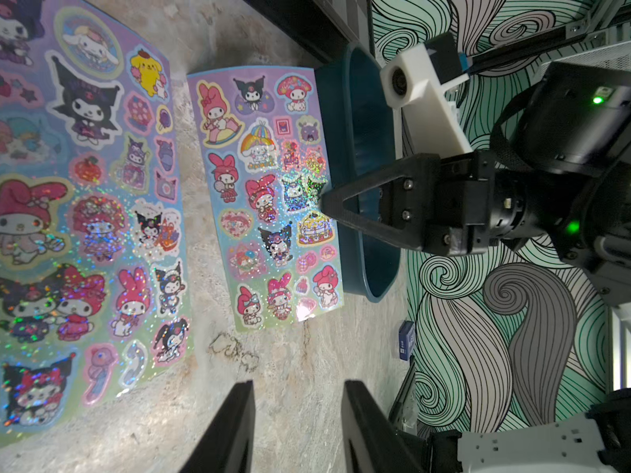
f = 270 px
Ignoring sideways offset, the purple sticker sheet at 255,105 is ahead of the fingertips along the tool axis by 0.131 meters.
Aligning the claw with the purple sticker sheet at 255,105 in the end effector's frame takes 0.029 meters left and 0.084 meters up.
